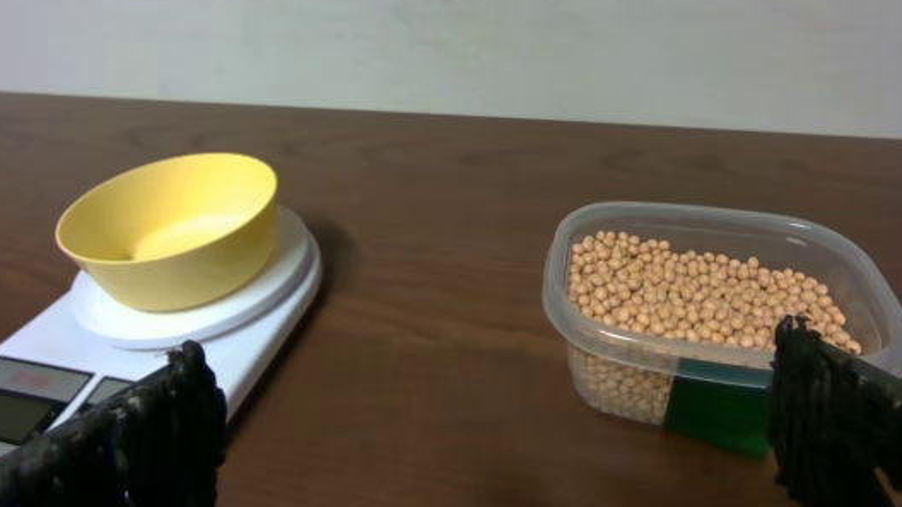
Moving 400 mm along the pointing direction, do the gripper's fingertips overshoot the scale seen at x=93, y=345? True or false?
True.
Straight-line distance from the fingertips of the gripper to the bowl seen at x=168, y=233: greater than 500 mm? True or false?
False.
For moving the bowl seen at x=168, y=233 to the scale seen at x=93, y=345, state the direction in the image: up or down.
Down.
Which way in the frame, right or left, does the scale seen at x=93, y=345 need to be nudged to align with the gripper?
Right.
